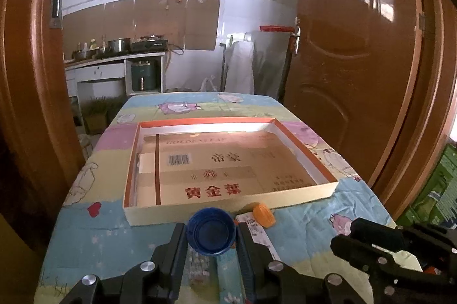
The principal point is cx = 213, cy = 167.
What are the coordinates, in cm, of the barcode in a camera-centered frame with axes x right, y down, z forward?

[-6.1, -2.9, 31.3]

